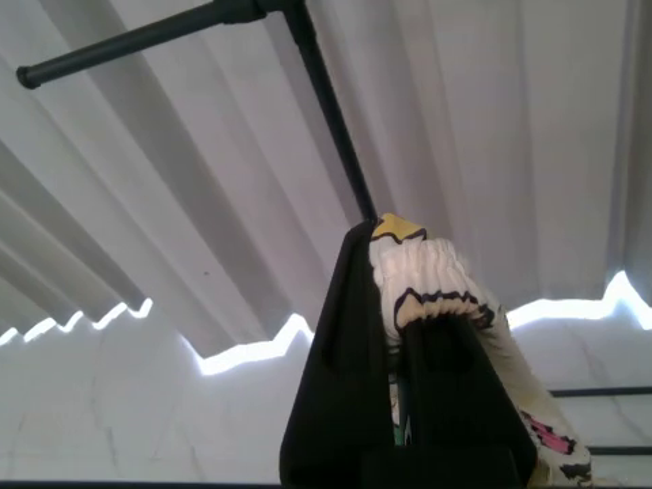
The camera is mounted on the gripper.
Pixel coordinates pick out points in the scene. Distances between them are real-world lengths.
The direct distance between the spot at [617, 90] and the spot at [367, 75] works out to 0.48 meters.
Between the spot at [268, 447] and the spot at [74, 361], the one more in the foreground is the spot at [268, 447].
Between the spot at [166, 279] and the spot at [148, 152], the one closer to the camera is the spot at [148, 152].
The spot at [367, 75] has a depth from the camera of 0.91 meters.
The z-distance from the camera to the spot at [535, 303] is 1.30 meters.
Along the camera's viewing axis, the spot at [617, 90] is 0.82 meters out.
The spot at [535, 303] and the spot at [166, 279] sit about 1.10 meters from each other.
